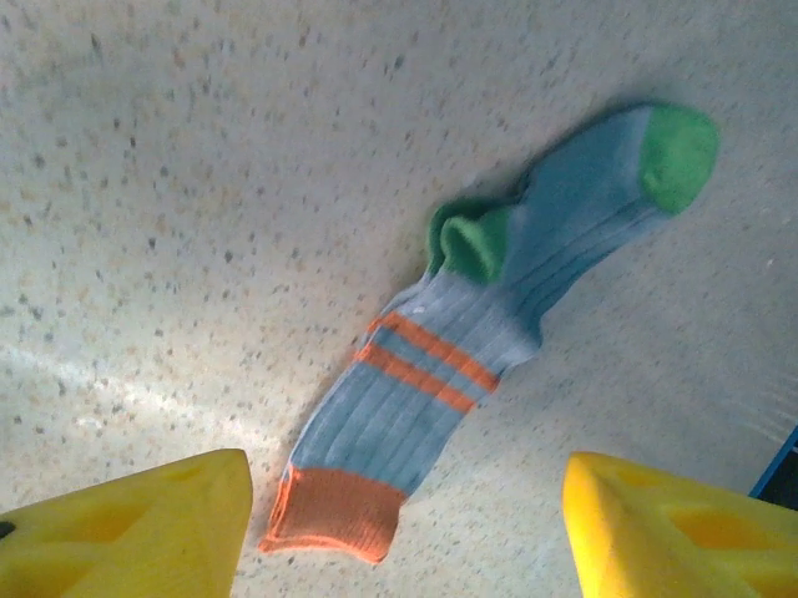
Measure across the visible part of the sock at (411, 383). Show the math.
Real size ≈ 30.7 cm
Endpoints: (266, 551), (653, 105)
Apparent size = sqrt((653 - 266)^2 + (551 - 105)^2) = 590 px
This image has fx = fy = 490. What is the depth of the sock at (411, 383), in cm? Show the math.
Depth = focal length * real size / apparent size = 490 * 30.7 / 590 = 25.5 cm
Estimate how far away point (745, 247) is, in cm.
39.4
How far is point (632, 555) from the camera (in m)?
0.066
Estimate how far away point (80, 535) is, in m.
0.068
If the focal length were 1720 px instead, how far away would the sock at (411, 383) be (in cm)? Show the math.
Depth = focal length * real size / apparent size = 1720 * 30.7 / 590 = 89.5 cm
